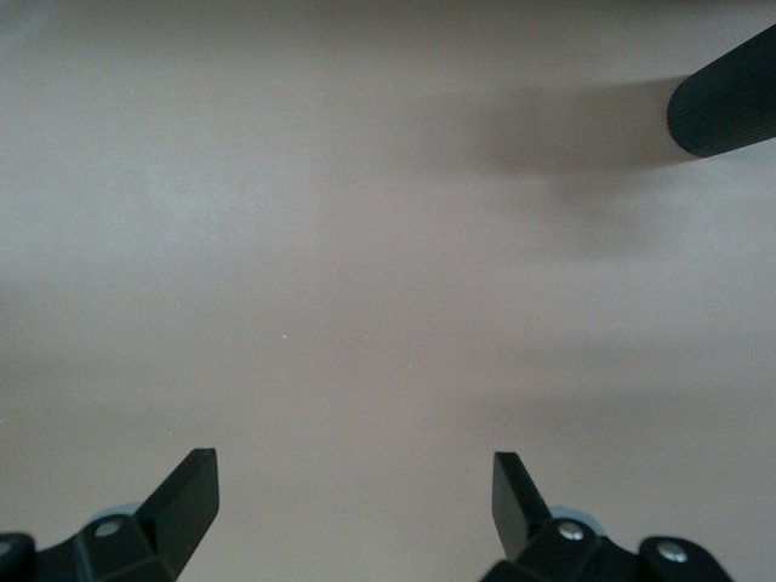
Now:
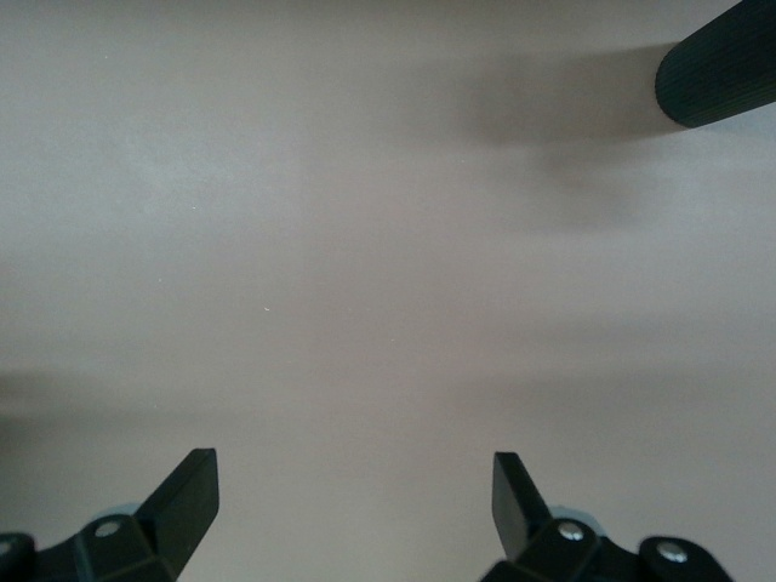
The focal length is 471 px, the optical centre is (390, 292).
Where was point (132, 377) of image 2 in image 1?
[149, 403]
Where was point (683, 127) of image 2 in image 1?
[695, 157]
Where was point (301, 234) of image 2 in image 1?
[319, 262]
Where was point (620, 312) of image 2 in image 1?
[636, 339]
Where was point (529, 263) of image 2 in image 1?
[545, 290]
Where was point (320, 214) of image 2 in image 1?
[338, 241]
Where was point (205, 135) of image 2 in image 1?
[226, 165]
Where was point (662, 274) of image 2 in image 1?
[678, 301]
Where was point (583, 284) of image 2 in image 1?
[600, 311]
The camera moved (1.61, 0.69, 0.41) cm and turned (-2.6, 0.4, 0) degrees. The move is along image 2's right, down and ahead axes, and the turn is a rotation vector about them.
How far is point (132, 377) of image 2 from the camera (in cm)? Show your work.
Same point in image 1: (149, 403)
Lens distortion: small
Corrected for the turn = (149, 403) rotated by (2.6, -0.4, 0) degrees = (147, 381)
Parallax in x = 147 - 132 = 15 px
Pixels from centre = 147 - 390 = -243 px
Depth = (focal length * move right - pixels from centre * move ahead) / parallax = (471 * 1.61 - (-243) * 0.41) / 15 = (758.31 - (-99.63)) / 15 = 857.94 / 15 = 57.2 cm
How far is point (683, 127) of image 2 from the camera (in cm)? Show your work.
Same point in image 1: (695, 157)
Lens distortion: small
Corrected for the turn = (695, 157) rotated by (2.6, -0.4, 0) degrees = (695, 134)
Parallax in x = 695 - 683 = 12 px
Pixels from centre = 695 - 390 = 305 px
Depth = (focal length * move right - pixels from centre * move ahead) / parallax = (471 * 1.61 - 305 * 0.41) / 12 = (758.31 - 125.05) / 12 = 633.26 / 12 = 52.8 cm
